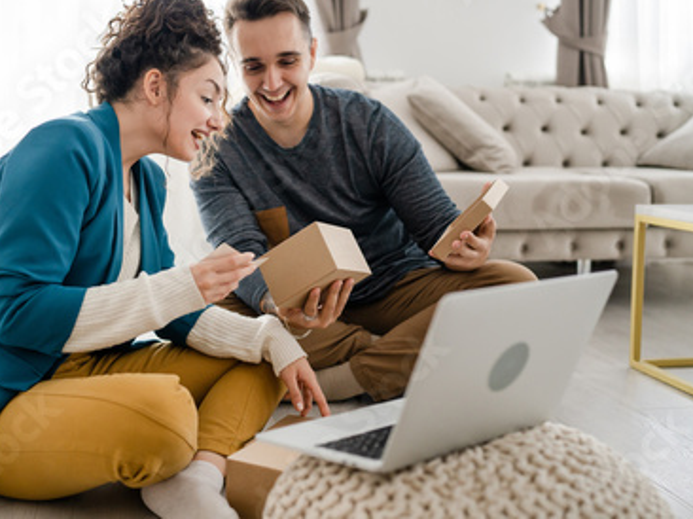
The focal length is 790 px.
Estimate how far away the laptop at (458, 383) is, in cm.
75.1
